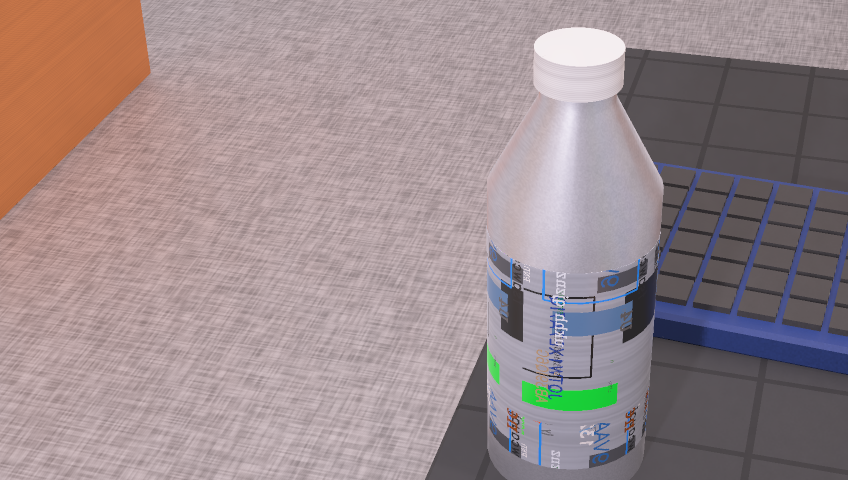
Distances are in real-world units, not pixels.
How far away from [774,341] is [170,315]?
1.513 meters

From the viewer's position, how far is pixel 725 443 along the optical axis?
1.844 feet

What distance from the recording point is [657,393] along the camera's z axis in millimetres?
589

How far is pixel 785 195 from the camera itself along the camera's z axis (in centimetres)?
68.6

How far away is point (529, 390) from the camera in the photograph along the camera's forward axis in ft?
1.692

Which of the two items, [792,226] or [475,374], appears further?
[792,226]

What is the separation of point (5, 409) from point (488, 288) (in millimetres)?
1467

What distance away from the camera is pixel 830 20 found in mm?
2799

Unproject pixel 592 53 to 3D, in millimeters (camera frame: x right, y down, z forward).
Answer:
(55, -61, 466)

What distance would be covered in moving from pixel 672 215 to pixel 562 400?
0.615 feet

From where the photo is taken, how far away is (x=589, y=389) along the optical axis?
51.0 centimetres

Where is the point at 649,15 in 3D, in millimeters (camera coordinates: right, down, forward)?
(449, -447, 2842)

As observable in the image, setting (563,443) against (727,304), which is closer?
(563,443)

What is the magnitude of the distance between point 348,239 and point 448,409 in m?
0.434

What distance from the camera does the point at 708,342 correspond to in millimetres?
610

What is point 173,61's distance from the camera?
2.722 metres

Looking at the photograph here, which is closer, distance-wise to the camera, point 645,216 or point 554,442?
point 645,216
